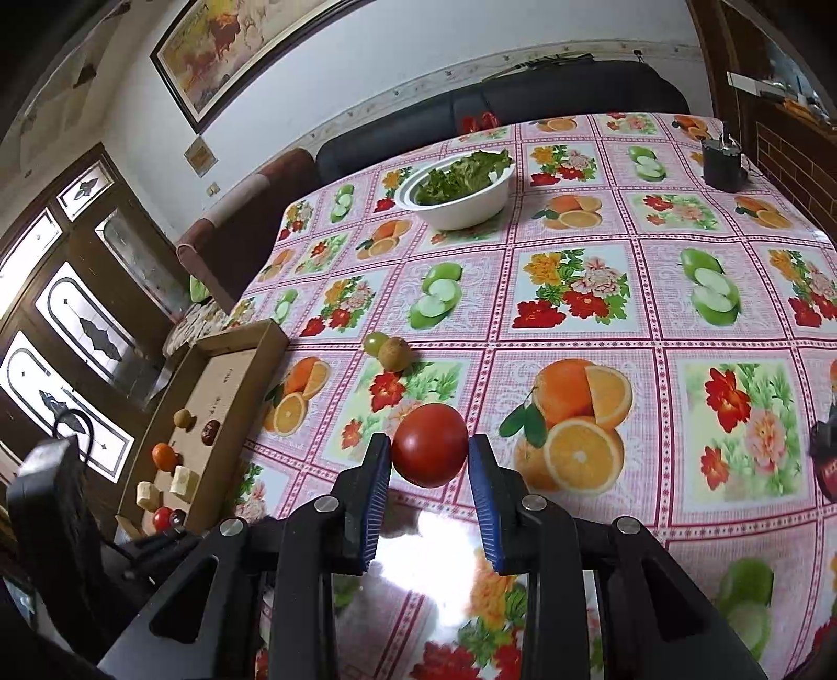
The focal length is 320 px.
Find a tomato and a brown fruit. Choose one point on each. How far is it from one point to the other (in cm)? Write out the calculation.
Tomato: at (431, 440), depth ≈ 11.9 cm
Brown fruit: at (393, 355), depth ≈ 24.4 cm
Gap in the image plane ≈ 4.3 cm
Depth gap = 24.4 - 11.9 = 12.5 cm
Straight-line distance = √(gap in the image plane² + depth gap²) = √(4.3² + 12.5²) = 13.2 cm
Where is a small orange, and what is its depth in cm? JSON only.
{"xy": [301, 371], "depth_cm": 31.2}
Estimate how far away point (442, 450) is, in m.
0.118
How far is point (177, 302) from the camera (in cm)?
256.0
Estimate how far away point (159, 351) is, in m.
2.362
